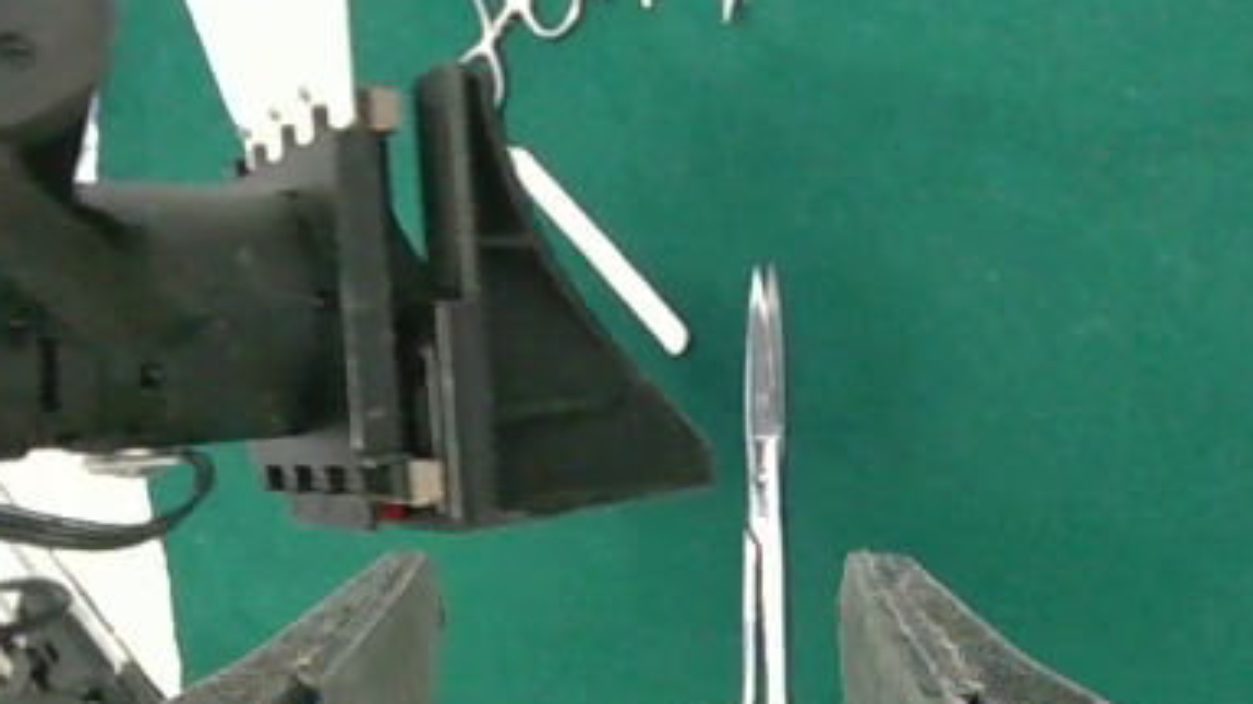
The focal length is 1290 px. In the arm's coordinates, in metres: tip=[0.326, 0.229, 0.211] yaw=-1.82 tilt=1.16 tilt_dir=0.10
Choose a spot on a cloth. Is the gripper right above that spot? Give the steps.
Cloth: at (1208, 109)
Where the gripper would land: (1167, 593)
Offset right in the picture ≈ 0.019 m
Offset up in the picture ≈ 0.112 m
Picture right, in the arm's axes = (cos(yaw), sin(yaw)) = (cos(-1.82), sin(-1.82)) = (-0.247, -0.969)
Picture up, in the arm's axes = (-sin(yaw), cos(yaw)) = (0.969, -0.247)
Move = offset right × picture right + offset up × picture up = 0.019 × (-0.247, -0.969) + 0.112 × (0.969, -0.247) = (0.104, -0.046) m
New position = tip + move = (0.326, 0.229) + (0.104, -0.046) = (0.430, 0.183) m
Length of the move = √(0.104² + (-0.046)²) = 0.114 m
Lined up (within 0.02 m)? 0.114 ≥ 0.02, so no
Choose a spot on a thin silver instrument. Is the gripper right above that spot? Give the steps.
Thin silver instrument: at (767, 672)
Where the gripper would land: (1167, 593)
Offset right in the picture ≈ -0.114 m
Offset up in the picture ≈ -0.020 m
Picture right, in the arm's axes = (cos(yaw), sin(yaw)) = (cos(-1.82), sin(-1.82)) = (-0.247, -0.969)
Picture up, in the arm's axes = (-sin(yaw), cos(yaw)) = (0.969, -0.247)
Move = offset right × picture right + offset up × picture up = -0.114 × (-0.247, -0.969) + (-0.020) × (0.969, -0.247) = (0.009, 0.115) m
New position = tip + move = (0.326, 0.229) + (0.009, 0.115) = (0.335, 0.344) m
Length of the move = √(0.009² + 0.115²) = 0.115 m
Lined up (within 0.02 m)? 0.115 ≥ 0.02, so no
